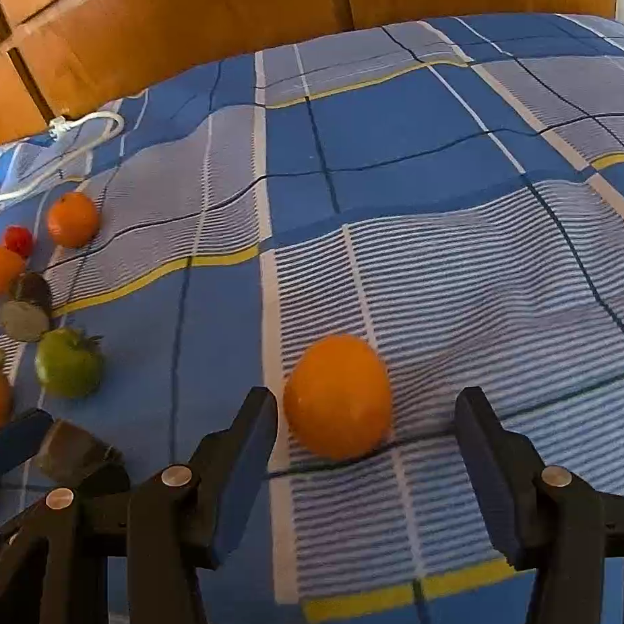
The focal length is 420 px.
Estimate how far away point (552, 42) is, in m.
0.302
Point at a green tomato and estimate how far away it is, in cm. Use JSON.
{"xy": [69, 362], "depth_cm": 13.9}
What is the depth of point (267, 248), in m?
0.185
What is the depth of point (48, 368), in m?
0.136
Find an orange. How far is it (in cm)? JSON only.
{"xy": [338, 396], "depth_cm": 11.0}
